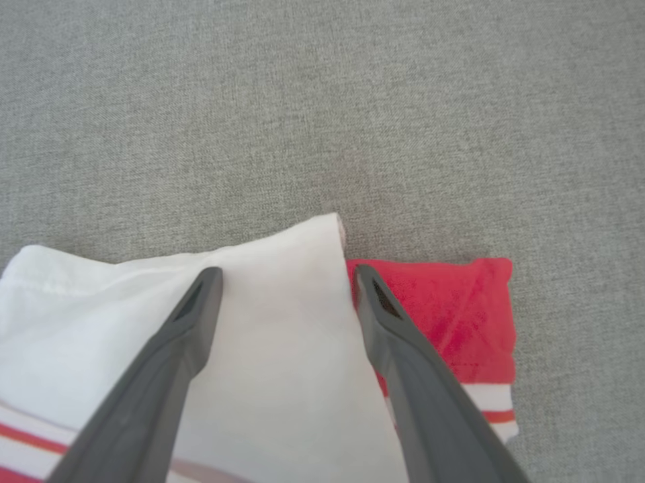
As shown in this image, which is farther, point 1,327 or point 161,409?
point 1,327

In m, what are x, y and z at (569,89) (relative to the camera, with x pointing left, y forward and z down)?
(-0.104, 0.146, -0.064)

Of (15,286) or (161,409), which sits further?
(15,286)

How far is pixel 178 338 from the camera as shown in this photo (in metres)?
0.08

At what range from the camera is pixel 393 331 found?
82 mm

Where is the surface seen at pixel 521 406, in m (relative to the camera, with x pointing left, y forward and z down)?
(-0.075, 0.122, 0.062)

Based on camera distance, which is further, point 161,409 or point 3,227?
point 3,227

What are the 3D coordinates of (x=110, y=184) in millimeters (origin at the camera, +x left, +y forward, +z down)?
(94, 139, -26)

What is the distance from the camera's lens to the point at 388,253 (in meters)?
0.13

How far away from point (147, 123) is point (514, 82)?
0.525 feet

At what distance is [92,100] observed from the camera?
0.15m

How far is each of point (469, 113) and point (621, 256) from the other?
8.2cm

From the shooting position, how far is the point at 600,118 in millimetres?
143

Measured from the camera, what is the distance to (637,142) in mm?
141

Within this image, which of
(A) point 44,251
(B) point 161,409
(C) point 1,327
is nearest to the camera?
(B) point 161,409

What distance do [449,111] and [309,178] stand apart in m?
0.07

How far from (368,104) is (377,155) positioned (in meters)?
0.02

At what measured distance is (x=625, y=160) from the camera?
0.14m

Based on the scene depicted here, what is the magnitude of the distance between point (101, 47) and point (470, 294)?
0.20 m

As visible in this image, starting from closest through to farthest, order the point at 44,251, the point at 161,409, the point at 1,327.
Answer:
the point at 161,409 → the point at 1,327 → the point at 44,251

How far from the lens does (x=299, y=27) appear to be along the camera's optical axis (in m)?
0.15

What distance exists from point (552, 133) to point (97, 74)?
0.674ft

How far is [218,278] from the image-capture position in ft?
0.33
